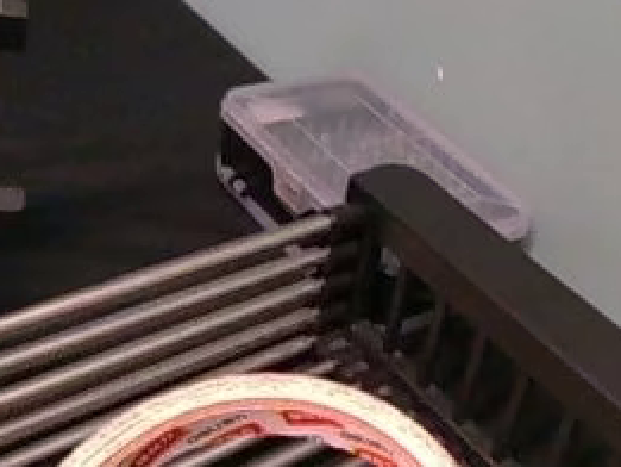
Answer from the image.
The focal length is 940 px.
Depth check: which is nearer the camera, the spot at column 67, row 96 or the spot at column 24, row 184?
The spot at column 24, row 184
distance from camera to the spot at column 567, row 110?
41.2 cm
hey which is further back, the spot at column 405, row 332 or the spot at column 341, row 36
The spot at column 341, row 36
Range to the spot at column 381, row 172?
37.8 cm
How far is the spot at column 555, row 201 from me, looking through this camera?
43.3 cm
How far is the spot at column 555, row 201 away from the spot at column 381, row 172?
10.3 cm
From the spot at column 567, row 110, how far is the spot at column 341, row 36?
18.5 cm
